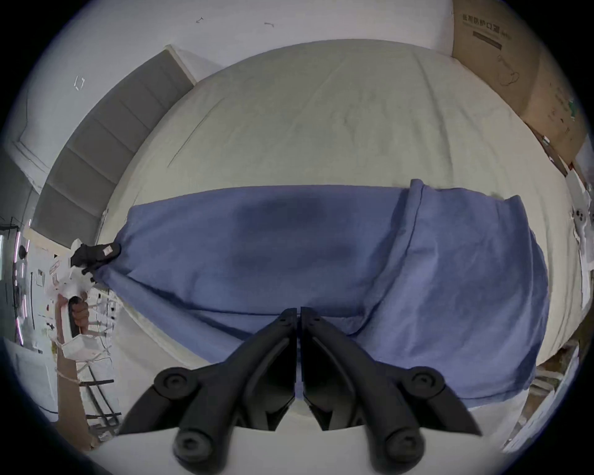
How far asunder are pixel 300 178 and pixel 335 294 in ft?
0.404

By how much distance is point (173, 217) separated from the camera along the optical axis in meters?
0.220

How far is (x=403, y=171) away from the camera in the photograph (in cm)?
15.4

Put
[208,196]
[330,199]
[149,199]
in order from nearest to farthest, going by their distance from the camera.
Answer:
[330,199]
[208,196]
[149,199]

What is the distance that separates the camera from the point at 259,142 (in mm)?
226

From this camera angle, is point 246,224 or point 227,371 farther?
point 246,224

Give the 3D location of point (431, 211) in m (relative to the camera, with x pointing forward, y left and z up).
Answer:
(0.131, -0.124, 0.024)

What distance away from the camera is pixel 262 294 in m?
0.156

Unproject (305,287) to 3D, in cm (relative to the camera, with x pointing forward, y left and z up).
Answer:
(14.6, -0.7, -4.2)

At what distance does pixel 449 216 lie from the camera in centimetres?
12.4

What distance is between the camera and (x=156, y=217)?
23.3 cm

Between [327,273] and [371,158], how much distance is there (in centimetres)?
13.1

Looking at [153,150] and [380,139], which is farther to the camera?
[153,150]

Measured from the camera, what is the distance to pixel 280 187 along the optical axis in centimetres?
18.5

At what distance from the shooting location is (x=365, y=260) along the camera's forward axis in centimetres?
13.9

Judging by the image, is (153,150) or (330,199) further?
(153,150)

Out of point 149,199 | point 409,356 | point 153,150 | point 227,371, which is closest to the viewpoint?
point 227,371

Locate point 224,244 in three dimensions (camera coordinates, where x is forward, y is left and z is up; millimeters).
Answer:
(185, 81, -8)

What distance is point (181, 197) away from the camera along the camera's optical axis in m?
0.228

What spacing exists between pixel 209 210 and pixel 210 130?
217 millimetres

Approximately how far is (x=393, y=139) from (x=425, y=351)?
22.5cm

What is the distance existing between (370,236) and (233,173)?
0.609 feet

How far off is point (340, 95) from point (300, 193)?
21.4 centimetres
